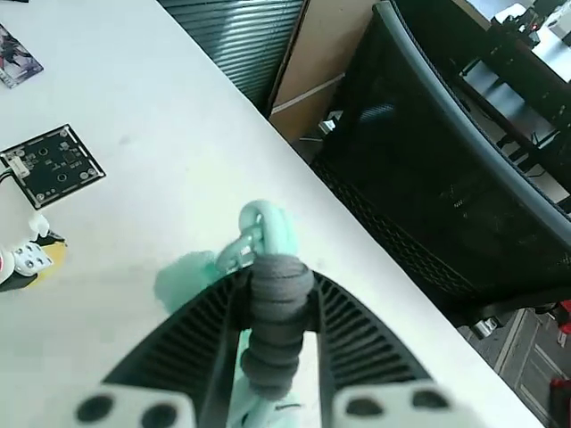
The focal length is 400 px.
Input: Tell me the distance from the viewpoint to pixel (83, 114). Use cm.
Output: 48.1 cm
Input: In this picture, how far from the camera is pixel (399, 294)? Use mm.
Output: 533 mm
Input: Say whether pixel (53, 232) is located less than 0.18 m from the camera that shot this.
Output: nope
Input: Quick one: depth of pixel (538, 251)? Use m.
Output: 0.523 m
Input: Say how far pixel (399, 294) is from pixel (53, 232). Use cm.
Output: 40.8 cm
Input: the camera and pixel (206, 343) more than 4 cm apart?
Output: yep
